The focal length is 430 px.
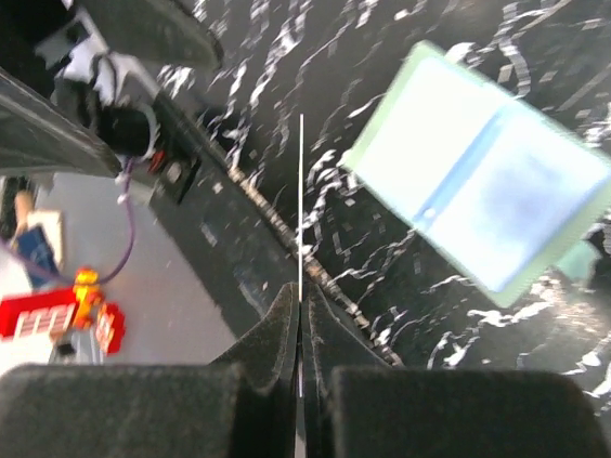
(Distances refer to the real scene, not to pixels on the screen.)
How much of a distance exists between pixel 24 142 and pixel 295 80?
0.867 ft

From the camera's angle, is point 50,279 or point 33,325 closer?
point 33,325

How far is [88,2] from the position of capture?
0.177m

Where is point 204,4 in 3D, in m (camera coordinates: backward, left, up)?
(-0.455, 0.108, 0.240)

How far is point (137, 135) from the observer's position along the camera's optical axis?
1.608 feet

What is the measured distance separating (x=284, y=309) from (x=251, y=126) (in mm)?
329

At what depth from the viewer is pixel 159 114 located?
1.688 ft

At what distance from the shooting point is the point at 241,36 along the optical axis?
1.378 feet

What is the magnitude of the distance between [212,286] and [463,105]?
317mm

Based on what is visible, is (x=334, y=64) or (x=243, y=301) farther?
(x=243, y=301)

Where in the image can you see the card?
(301, 199)

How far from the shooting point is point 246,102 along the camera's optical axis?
16.49 inches

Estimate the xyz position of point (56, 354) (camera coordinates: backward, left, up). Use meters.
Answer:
(-0.740, 0.439, -0.222)

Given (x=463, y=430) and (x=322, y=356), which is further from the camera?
(x=322, y=356)

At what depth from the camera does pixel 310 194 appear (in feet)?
1.216

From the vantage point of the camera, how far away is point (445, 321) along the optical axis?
0.968ft

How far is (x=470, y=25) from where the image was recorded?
0.275m

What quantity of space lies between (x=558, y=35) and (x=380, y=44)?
4.72 inches
